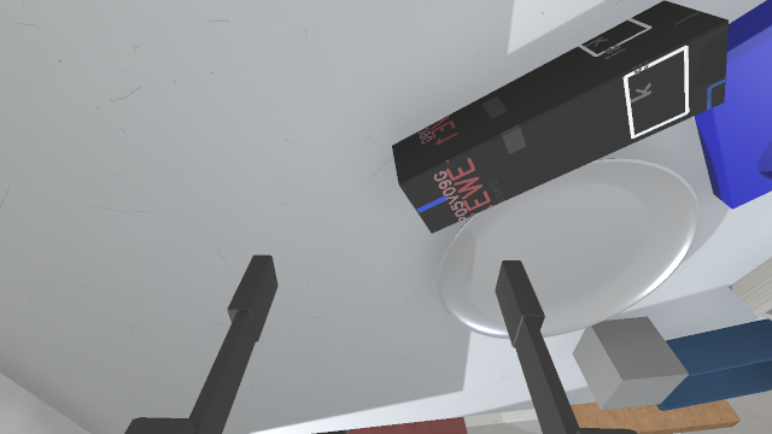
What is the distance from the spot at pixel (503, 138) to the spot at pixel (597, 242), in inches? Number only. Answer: 6.0
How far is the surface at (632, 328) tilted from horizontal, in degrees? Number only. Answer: 90
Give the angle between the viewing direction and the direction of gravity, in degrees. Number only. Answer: 40
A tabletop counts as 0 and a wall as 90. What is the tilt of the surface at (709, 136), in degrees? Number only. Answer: 90
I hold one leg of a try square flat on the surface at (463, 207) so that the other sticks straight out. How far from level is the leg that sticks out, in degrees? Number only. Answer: 90
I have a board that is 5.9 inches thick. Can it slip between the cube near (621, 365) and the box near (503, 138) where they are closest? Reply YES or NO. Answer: YES
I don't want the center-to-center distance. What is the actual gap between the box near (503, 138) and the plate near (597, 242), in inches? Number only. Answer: 0.5
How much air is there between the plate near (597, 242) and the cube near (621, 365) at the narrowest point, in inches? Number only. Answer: 0.9
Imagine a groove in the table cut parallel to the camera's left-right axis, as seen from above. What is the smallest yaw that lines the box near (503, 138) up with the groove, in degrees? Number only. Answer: 29
